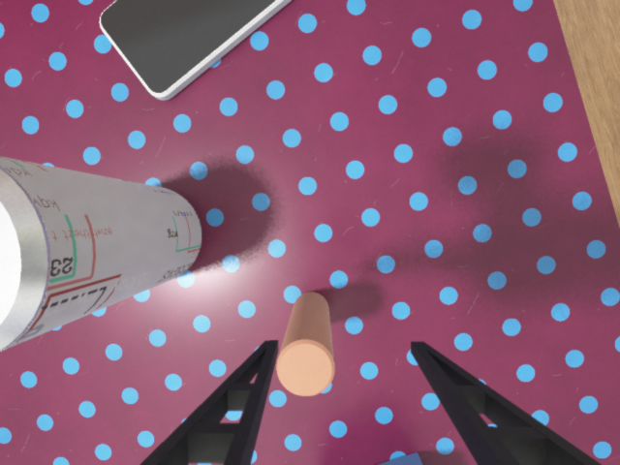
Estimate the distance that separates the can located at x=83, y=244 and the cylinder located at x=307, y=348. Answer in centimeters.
The estimated distance from the cylinder located at x=307, y=348 to the can located at x=83, y=244 is 9.1 centimeters.
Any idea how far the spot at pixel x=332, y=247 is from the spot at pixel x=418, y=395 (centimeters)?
Going straight from the spot at pixel x=332, y=247 to the spot at pixel x=418, y=395 covers 12.1 centimeters.
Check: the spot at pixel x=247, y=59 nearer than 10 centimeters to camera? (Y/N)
N
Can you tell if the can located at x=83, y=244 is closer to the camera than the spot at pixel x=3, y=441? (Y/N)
Y
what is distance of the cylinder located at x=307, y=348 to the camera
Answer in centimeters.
The depth of the cylinder located at x=307, y=348 is 12.3 centimeters.
